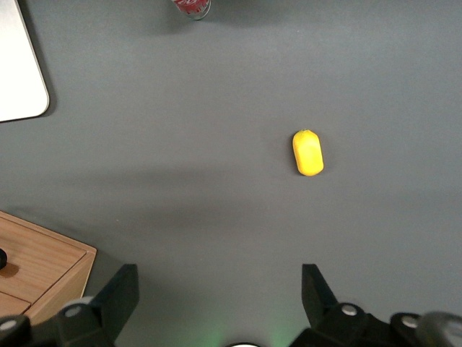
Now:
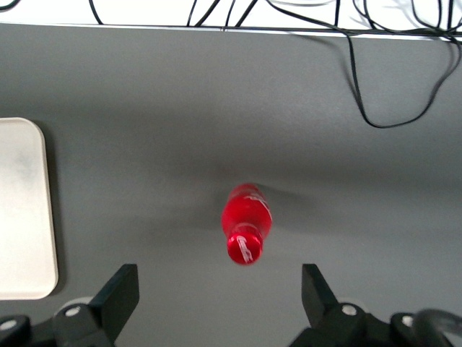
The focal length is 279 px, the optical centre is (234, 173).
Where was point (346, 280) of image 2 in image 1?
[286, 68]
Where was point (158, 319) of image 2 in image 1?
[136, 124]
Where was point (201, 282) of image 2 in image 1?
[166, 85]
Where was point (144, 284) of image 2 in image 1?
[119, 93]
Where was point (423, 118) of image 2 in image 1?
out of view
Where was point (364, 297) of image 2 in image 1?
[302, 81]
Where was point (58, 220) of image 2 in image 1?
[36, 44]
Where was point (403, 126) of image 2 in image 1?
out of view
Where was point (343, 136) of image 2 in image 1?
out of view
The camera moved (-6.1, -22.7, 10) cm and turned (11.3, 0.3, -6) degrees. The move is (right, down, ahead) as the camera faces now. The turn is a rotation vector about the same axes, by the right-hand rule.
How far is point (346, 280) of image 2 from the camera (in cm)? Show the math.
In image 1: (286, 68)
Lens distortion: small
Without the rotation = (286, 68) rotated by (-11.3, -0.3, 6) degrees = (289, 133)
Parallax in y = 133 - 280 = -147 px
Pixels from centre = 133 - 173 = -40 px
Depth = (focal length · move down - pixels from centre · move ahead) / parallax = (279 · (-22.7) - (-40) · 10) / (-147) = (-6333.3 - (-400)) / (-147) = -5933.3 / (-147) = 40.4 cm
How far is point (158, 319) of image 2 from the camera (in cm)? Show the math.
In image 1: (136, 124)
Lens distortion: small
Without the rotation = (136, 124) rotated by (-11.3, -0.3, 6) degrees = (139, 170)
Parallax in y = 170 - 319 = -149 px
Pixels from centre = 170 - 173 = -3 px
Depth = (focal length · move down - pixels from centre · move ahead) / parallax = (279 · (-22.7) - (-3) · 10) / (-149) = (-6333.3 - (-30)) / (-149) = -6303.3 / (-149) = 42.3 cm
